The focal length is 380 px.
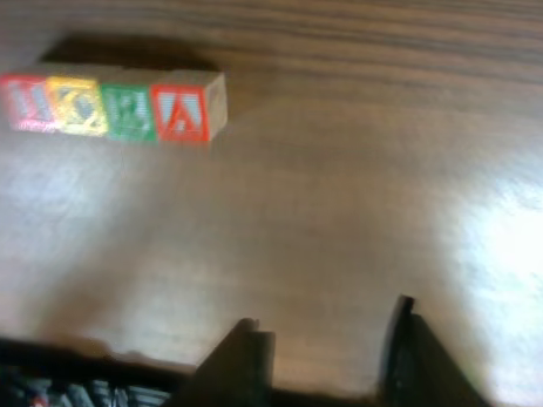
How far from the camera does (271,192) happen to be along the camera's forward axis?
25.7 centimetres

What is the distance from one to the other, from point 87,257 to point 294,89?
237 millimetres

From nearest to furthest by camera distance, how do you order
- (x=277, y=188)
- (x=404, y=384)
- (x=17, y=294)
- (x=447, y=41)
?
(x=404, y=384), (x=447, y=41), (x=277, y=188), (x=17, y=294)

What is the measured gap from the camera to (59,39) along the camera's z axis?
232mm

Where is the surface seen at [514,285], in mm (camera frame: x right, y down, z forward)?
(170, 58, 252)

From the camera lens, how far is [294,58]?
0.671 ft

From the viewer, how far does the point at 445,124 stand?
0.20 m

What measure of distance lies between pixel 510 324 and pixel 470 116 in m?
0.17

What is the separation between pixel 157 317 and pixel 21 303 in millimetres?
148

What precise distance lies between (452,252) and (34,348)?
1.490 ft

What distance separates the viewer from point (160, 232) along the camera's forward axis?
30.1 cm

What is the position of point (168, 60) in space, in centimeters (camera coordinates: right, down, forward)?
(-5.8, -8.2, 22.2)

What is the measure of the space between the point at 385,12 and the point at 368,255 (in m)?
0.16

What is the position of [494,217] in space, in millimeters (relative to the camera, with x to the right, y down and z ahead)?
(140, 9, 227)

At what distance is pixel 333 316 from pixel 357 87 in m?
0.19

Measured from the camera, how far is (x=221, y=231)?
28.6 centimetres

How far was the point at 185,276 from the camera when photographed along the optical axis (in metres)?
0.32

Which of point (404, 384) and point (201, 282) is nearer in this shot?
point (404, 384)

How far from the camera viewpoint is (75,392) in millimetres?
430

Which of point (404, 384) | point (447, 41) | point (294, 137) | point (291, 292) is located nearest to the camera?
point (404, 384)

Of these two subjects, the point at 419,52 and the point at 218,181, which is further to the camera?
the point at 218,181

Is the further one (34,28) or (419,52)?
(34,28)

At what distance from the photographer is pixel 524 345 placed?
11.02 inches
